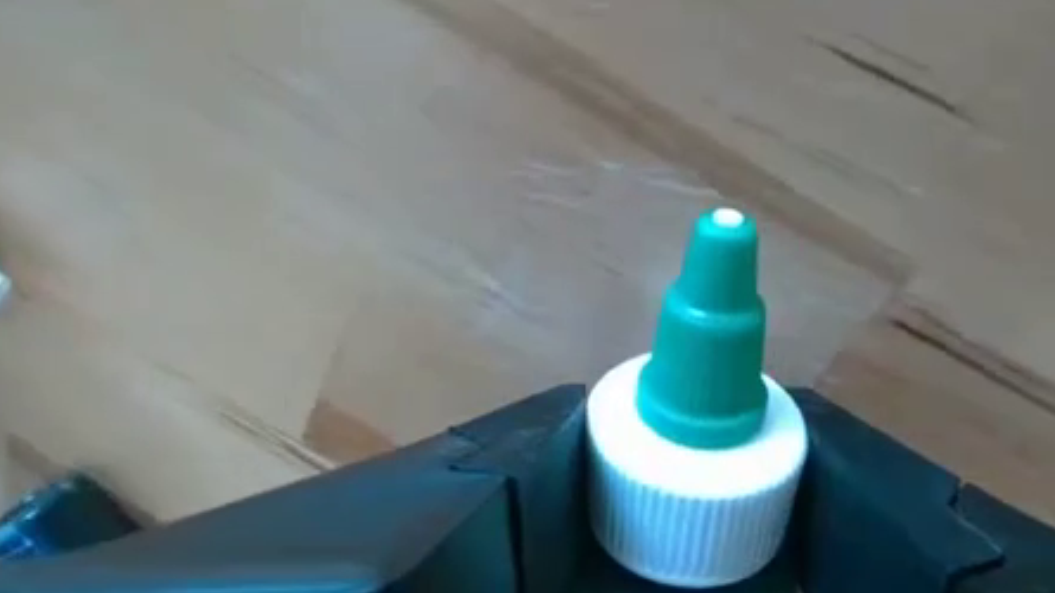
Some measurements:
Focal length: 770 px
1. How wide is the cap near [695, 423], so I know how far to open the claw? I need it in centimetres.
2.4 cm
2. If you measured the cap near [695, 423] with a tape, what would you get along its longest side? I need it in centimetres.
3.9 cm
